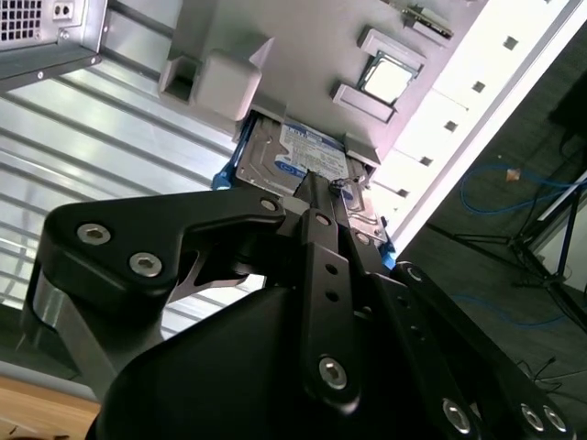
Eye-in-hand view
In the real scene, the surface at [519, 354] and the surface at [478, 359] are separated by 1921 mm, point to point.
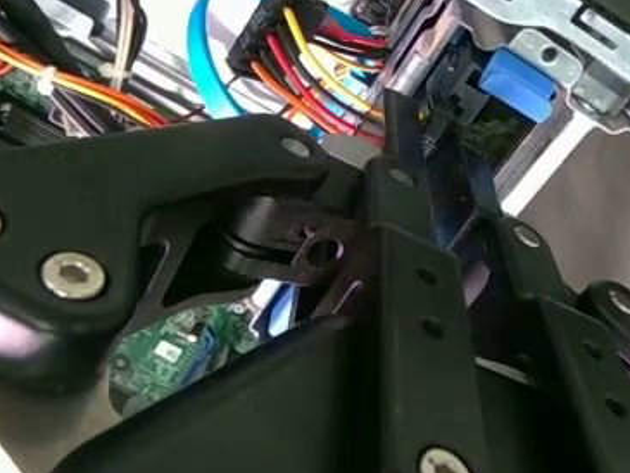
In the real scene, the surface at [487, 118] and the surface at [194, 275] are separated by 85 mm, point to point.
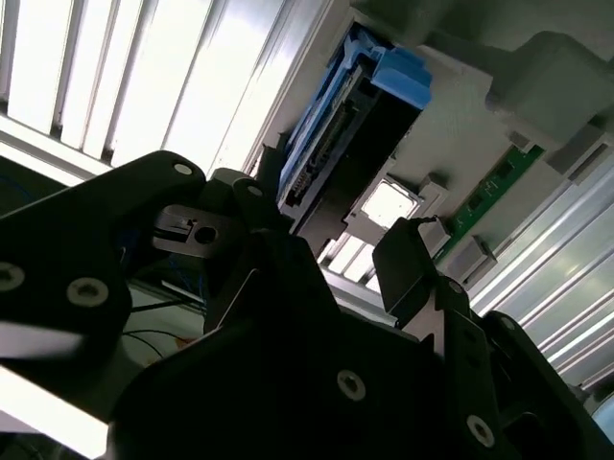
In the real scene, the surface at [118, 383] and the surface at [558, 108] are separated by 139 mm, point to point.
